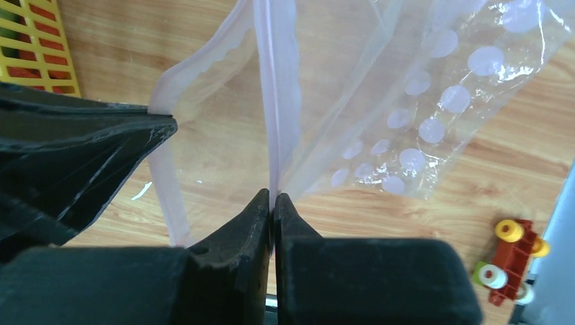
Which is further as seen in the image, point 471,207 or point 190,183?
point 471,207

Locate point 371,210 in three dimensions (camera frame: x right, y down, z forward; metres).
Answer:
(0.115, 0.066, 0.383)

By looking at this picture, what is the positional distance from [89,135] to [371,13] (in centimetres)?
32.5

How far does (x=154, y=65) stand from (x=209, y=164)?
0.425 ft

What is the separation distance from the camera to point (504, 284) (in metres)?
0.362

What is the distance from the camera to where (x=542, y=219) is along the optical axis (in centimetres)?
40.4

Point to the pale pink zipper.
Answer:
(274, 101)

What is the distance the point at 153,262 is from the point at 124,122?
0.424 ft

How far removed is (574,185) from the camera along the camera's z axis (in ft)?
1.332

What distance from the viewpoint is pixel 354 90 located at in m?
0.350

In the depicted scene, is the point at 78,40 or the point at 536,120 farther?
the point at 536,120

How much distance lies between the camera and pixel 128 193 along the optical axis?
0.356 meters

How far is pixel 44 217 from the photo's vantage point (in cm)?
11.5

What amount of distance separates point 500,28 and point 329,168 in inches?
10.43

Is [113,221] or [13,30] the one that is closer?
[13,30]

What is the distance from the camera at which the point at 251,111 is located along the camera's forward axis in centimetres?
34.6

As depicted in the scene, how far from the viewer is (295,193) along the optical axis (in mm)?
368

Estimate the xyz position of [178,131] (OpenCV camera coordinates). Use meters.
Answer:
(-0.126, -0.035, 0.346)
